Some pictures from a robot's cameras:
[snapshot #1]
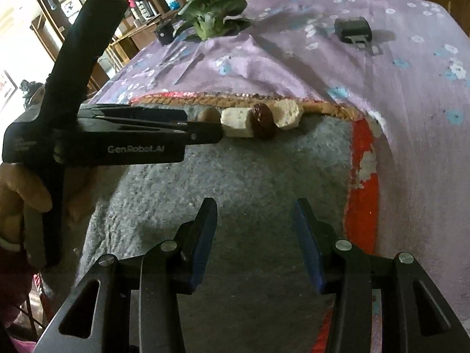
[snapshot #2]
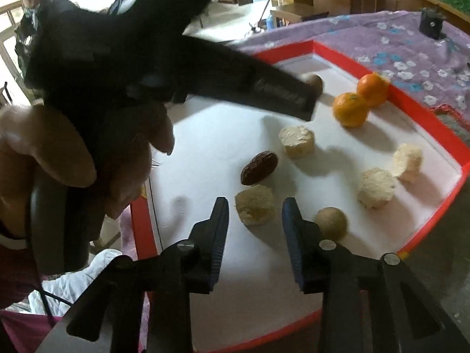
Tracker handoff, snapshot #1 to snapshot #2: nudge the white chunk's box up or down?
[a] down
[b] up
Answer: [a] down
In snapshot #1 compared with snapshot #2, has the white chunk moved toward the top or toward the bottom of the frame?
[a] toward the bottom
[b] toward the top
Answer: [b] toward the top
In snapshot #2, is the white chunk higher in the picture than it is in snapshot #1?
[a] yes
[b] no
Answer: [b] no
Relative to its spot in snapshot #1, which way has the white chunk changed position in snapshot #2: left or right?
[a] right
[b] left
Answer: [a] right
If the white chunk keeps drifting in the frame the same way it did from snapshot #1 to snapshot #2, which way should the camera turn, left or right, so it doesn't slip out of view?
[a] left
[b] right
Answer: [b] right
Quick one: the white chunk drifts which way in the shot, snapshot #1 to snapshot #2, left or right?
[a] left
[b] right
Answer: [b] right
